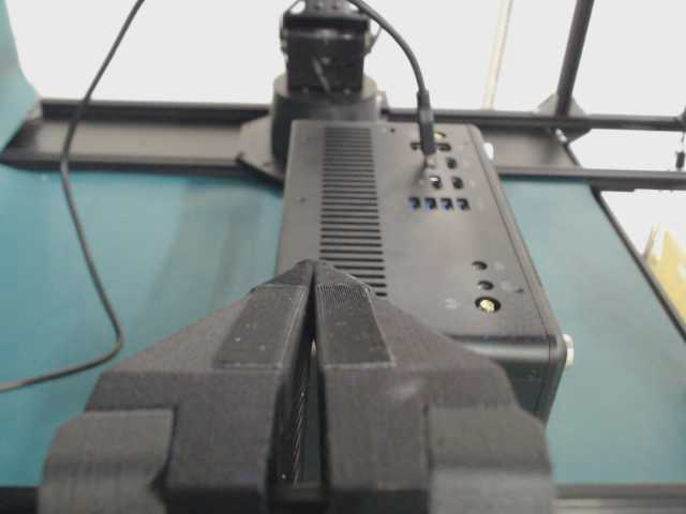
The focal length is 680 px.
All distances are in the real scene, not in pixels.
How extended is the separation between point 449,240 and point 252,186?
0.449 meters

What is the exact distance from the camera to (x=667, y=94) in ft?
4.808

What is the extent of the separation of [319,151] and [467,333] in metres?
0.170

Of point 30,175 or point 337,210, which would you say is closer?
point 337,210

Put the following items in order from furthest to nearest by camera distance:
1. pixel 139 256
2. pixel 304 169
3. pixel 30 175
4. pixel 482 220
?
pixel 30 175, pixel 139 256, pixel 304 169, pixel 482 220

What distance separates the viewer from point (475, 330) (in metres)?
0.274

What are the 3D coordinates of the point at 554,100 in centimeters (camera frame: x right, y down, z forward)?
(30.2, -20.5, 91.6)

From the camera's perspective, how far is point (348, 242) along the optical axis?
323mm

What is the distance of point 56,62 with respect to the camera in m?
1.342

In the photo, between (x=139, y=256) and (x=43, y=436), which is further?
(x=139, y=256)

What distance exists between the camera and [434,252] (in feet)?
1.043

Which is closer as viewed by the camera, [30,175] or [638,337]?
[638,337]

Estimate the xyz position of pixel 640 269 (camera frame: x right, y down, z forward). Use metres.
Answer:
(0.293, 0.016, 0.642)

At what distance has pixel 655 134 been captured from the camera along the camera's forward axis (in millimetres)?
892

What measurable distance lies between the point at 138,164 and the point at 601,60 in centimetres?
104.4

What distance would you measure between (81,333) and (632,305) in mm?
463

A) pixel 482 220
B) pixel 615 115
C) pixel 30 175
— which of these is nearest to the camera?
pixel 482 220

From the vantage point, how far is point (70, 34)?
51.53 inches

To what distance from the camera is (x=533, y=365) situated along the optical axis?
27.1 cm

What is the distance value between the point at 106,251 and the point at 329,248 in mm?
380

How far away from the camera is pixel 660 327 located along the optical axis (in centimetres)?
57.1

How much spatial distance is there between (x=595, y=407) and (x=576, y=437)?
0.118 ft

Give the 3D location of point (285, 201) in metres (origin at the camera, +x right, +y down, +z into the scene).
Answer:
(-0.023, -0.026, 0.353)
